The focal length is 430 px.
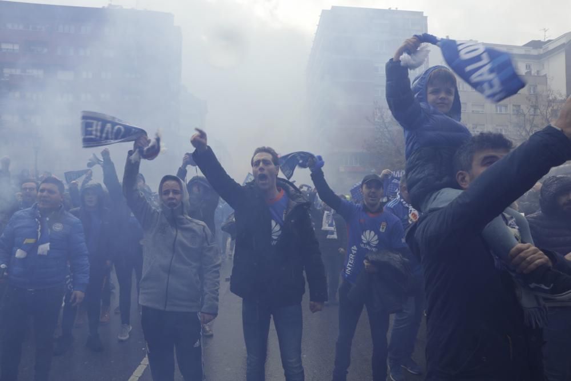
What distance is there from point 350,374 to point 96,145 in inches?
124

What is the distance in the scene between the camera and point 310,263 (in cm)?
318

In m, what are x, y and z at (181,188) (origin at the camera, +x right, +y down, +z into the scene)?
(-0.85, -0.01, 3.49)

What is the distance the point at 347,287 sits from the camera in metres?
3.94

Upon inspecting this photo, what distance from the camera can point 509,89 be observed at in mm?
1435

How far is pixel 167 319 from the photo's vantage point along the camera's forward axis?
3.11 meters

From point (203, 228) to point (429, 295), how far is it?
225cm

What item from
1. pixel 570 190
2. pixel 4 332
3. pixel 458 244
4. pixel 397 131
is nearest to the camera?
pixel 458 244

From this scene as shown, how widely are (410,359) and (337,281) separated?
3009 mm

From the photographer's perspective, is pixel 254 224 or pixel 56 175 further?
pixel 56 175

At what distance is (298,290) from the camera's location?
3012 mm

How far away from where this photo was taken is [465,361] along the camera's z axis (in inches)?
55.6

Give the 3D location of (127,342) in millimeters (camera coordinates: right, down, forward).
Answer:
(-1903, 1824, 5125)

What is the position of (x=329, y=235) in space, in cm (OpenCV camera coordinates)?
(77, 79, 753)

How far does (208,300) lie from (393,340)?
1.86 meters

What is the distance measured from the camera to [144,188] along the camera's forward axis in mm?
6609

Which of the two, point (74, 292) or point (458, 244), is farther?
point (74, 292)

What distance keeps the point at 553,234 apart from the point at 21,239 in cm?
428

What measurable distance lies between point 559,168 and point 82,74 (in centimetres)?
4127

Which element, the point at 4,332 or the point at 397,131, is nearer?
the point at 4,332

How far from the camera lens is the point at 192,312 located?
3.18 meters

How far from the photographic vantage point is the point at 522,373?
1.38 meters

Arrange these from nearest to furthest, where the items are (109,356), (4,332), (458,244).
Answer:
(458,244) < (4,332) < (109,356)
